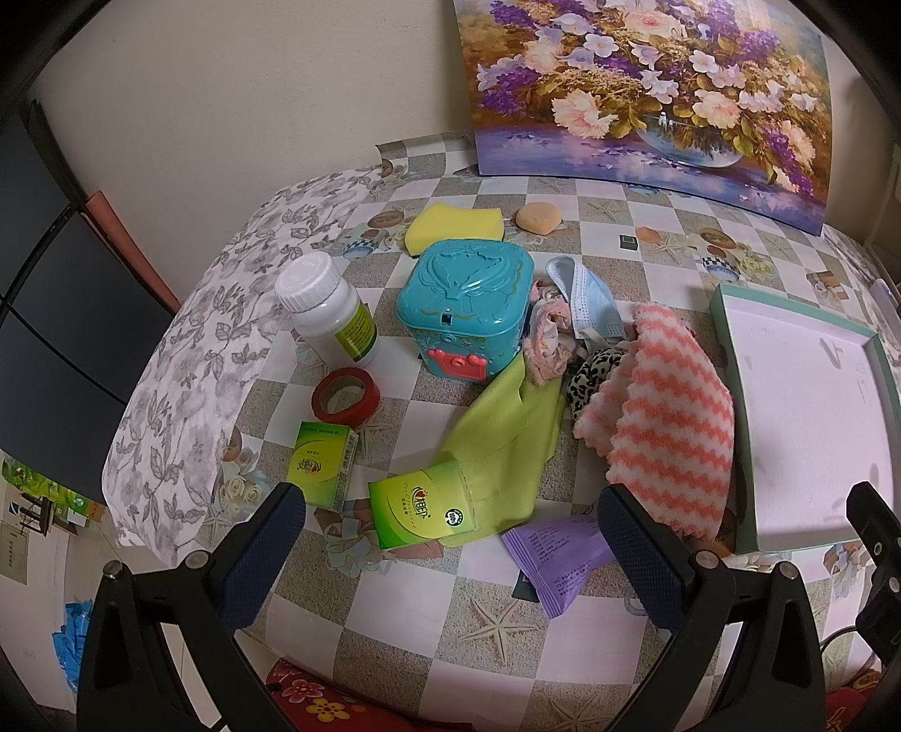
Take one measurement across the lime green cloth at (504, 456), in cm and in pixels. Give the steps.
True span ≈ 6.8 cm
Opposite edges: (449, 437), (542, 470)
Span in pixels = sqrt((542 - 449)^2 + (470 - 437)^2) = 99 px
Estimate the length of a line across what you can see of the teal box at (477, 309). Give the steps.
True span ≈ 8.0 cm
Opposite edges: (398, 297), (525, 317)
Span in pixels = sqrt((525 - 398)^2 + (317 - 297)^2) = 129 px
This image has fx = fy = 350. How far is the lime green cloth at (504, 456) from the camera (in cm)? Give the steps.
Depth = focal length * true span / span in pixels = 350 * 6.8 / 99 = 24.0 cm
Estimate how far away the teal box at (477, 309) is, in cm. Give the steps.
Depth = focal length * true span / span in pixels = 350 * 8.0 / 129 = 21.7 cm
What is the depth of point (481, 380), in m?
0.254
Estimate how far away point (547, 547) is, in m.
0.177
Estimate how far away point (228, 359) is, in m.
0.355
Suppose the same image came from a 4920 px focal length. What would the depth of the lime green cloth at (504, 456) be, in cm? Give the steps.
Depth = focal length * true span / span in pixels = 4920 * 6.8 / 99 = 337.9 cm
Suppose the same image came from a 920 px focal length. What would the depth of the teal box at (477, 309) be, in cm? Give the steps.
Depth = focal length * true span / span in pixels = 920 * 8.0 / 129 = 57.1 cm
